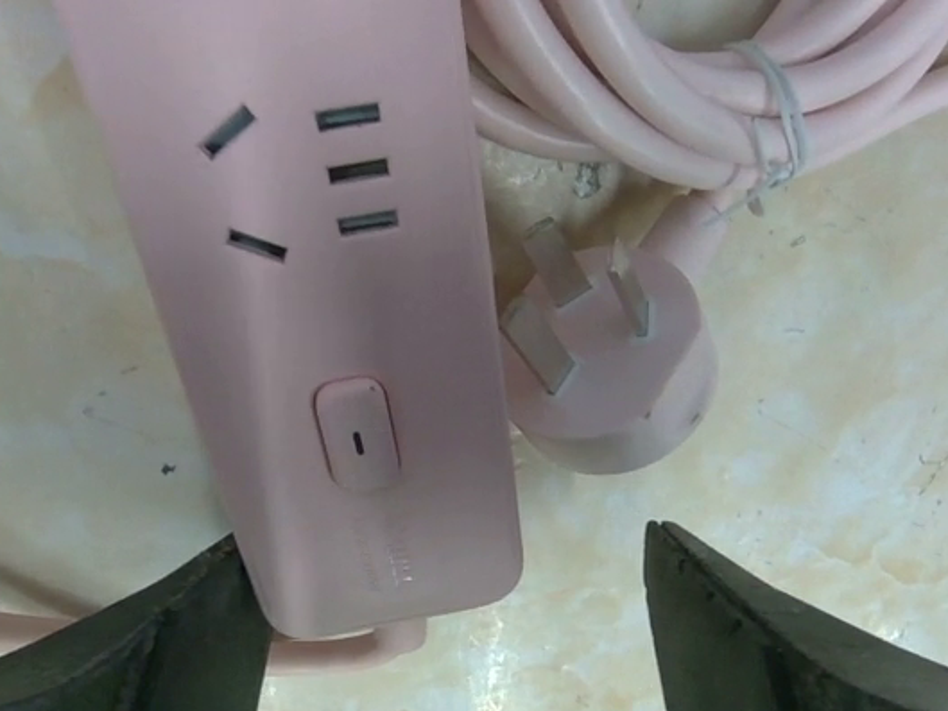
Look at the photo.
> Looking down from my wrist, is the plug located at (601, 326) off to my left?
nope
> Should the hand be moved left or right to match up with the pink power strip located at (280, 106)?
left
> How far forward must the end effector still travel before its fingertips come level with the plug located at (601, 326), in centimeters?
0.9
